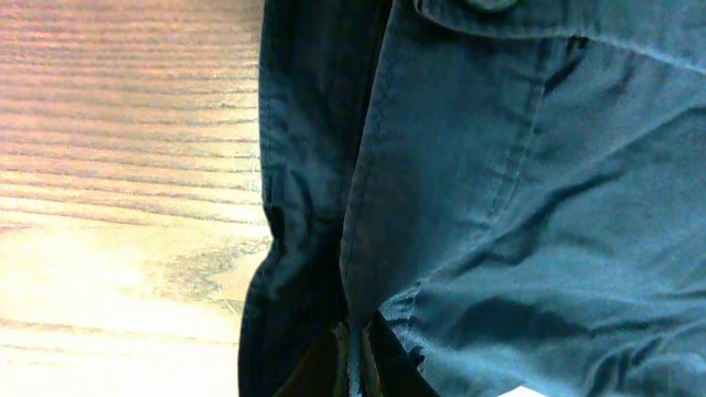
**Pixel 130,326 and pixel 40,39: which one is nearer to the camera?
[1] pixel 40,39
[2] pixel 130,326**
[1]

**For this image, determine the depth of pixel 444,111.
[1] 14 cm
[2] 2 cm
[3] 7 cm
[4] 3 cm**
[1]

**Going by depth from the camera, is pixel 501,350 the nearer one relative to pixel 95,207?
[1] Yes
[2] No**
[2]

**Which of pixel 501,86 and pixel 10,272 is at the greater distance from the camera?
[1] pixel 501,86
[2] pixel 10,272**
[2]

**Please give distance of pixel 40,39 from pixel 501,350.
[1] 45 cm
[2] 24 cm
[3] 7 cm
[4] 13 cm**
[2]

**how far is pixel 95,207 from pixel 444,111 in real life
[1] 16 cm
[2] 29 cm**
[1]

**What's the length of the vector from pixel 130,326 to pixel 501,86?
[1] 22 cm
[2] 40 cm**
[1]

